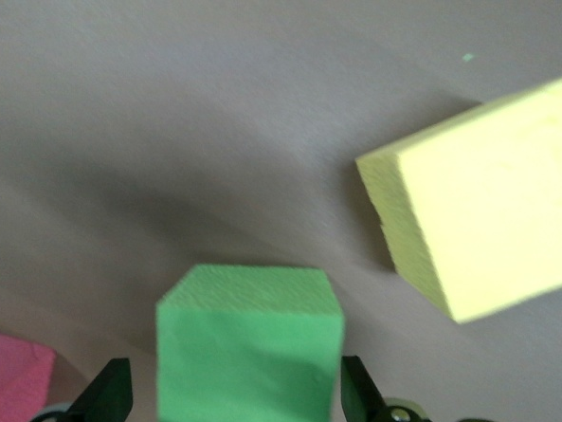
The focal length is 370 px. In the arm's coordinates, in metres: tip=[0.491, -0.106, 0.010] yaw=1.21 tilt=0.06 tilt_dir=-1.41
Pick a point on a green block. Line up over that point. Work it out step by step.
Green block: pixel (249, 370)
Spot straight below the gripper: (236, 362)
Gap right in the picture ≈ 0.009 m
Gap up in the picture ≈ 0.024 m, after correcting for the viewing angle (in raw pixels, the point is below the landing spot)
Picture right, in the arm's axes = (cos(yaw), sin(yaw)) = (cos(1.21), sin(1.21)) = (0.353, 0.936)
Picture up, in the arm's axes = (-sin(yaw), cos(yaw)) = (-0.936, 0.353)
Move = gap right · picture right + gap up · picture up = 0.009 · (0.353, 0.936) + 0.024 · (-0.936, 0.353) = (-0.019, 0.017) m
Target = tip + move = (0.491, -0.106) + (-0.019, 0.017) = (0.472, -0.089) m
Distance to move = √((-0.019)² + 0.017²) = 0.025 m
Lined up to begin with (within 0.02 m)? 0.025 ≥ 0.02, so no
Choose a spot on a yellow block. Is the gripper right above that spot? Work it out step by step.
Yellow block: pixel (472, 213)
Spot straight below the gripper: (236, 362)
Gap right in the picture ≈ 0.075 m
Gap up in the picture ≈ 0.071 m
Picture right, in the arm's axes = (cos(yaw), sin(yaw)) = (cos(1.21), sin(1.21)) = (0.353, 0.936)
Picture up, in the arm's axes = (-sin(yaw), cos(yaw)) = (-0.936, 0.353)
Move = gap right · picture right + gap up · picture up = 0.075 · (0.353, 0.936) + 0.071 · (-0.936, 0.353) = (-0.040, 0.095) m
Target = tip + move = (0.491, -0.106) + (-0.040, 0.095) = (0.451, -0.011) m
Distance to move = √((-0.040)² + 0.095²) = 0.103 m
Lined up (within 0.02 m)? 0.103 ≥ 0.02, so no
